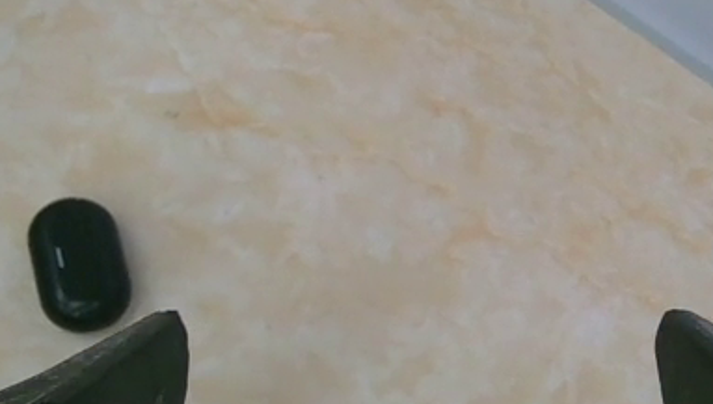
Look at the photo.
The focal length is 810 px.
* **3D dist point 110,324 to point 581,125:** 306 mm
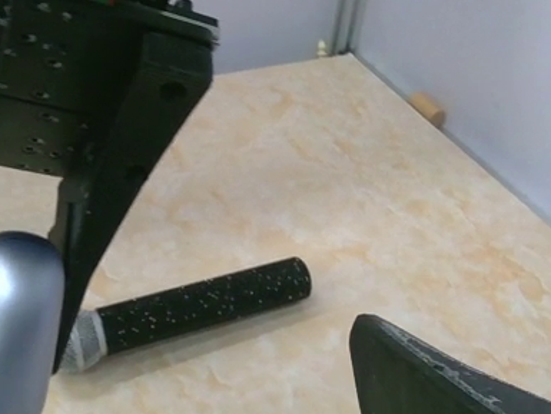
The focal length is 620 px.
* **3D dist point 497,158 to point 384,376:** 697 mm
